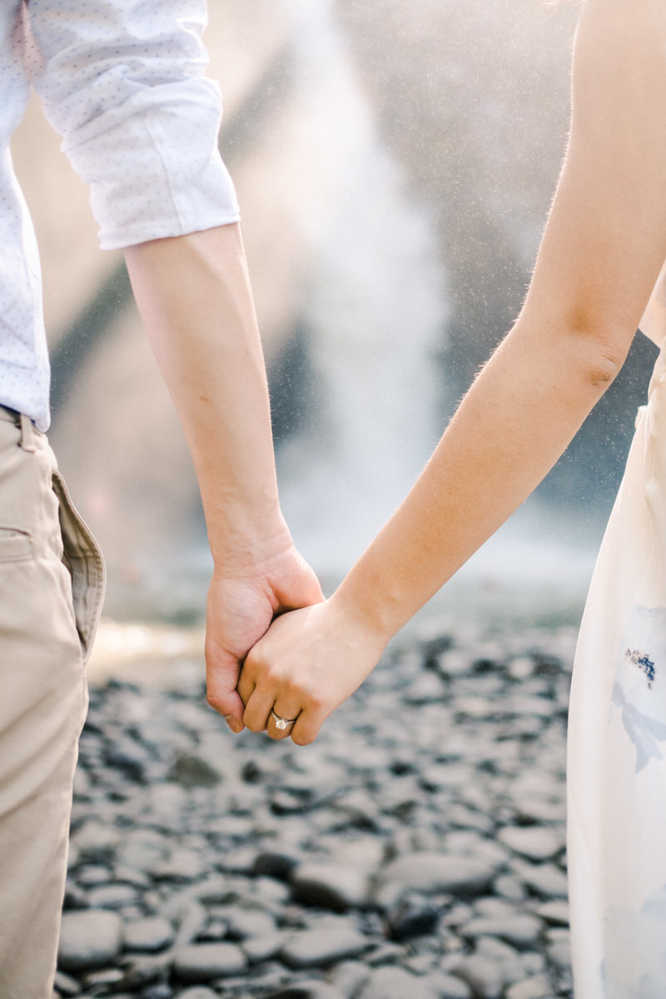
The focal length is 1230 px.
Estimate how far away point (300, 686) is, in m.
0.989
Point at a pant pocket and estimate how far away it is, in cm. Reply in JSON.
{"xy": [81, 565], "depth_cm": 86.7}
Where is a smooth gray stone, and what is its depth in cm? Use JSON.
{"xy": [434, 875], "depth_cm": 168.2}
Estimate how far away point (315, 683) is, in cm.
98.1
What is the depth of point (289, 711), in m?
1.001
